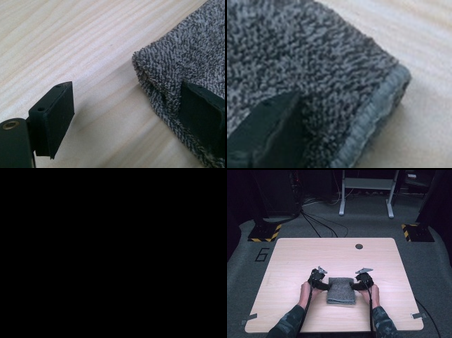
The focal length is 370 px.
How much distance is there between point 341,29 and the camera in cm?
10.3

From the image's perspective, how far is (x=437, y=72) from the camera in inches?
5.03

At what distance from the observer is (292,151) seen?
8.5 cm

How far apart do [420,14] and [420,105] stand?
3.7cm

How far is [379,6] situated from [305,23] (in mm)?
43

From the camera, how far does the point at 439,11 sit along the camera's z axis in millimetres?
139

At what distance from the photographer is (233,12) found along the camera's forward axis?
4.73 inches

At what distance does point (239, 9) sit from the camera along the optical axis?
11.9 centimetres

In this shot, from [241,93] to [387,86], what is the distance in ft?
0.132

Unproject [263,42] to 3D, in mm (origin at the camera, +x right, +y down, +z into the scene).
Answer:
(-23, -13, 118)

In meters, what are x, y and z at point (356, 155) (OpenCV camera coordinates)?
(0.005, 0.019, 0.101)

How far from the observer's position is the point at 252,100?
0.104m

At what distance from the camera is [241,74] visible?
10.4 cm

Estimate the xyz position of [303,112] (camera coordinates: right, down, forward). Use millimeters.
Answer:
(-9, 7, 98)

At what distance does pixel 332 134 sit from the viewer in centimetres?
9.4

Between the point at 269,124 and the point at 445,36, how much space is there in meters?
0.081
